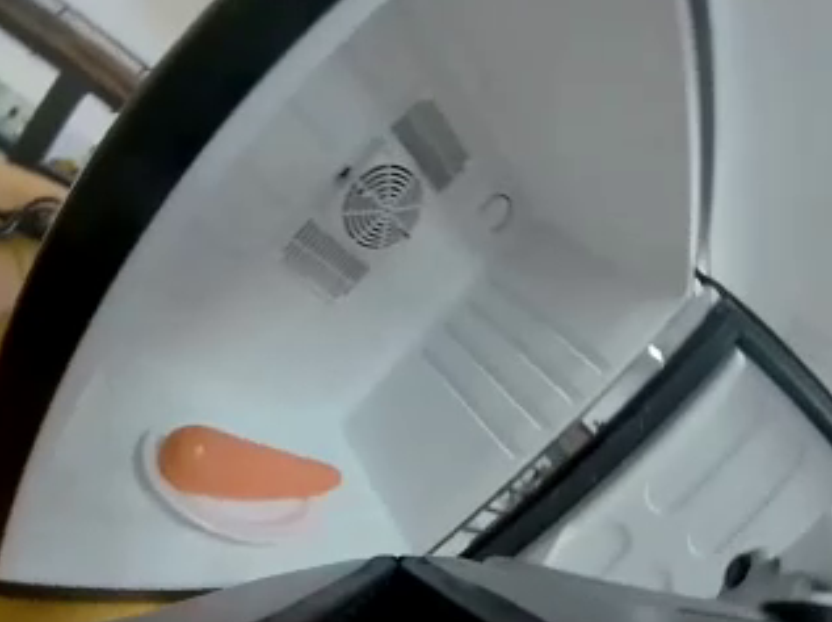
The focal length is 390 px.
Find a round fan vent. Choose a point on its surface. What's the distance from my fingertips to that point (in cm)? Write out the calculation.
Where the fingertips would meet: at (423, 548), depth ≈ 11.0 cm
Round fan vent: at (381, 203), depth ≈ 37.3 cm
Ahead = object depth - fingertip depth = 37.3 - 11.0 = 26.3 cm
Right of the fingertips ≈ -2.3 cm
Down from the fingertips ≈ -21.4 cm
Straight-line distance = sqrt(ahead^2 + right^2 + down^2) = sqrt(26.3^2 + (-2.3)^2 + (-21.4)^2) = 34.0 cm
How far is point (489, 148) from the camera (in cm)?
39.2
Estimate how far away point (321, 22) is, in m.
0.09
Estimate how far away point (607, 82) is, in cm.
21.2
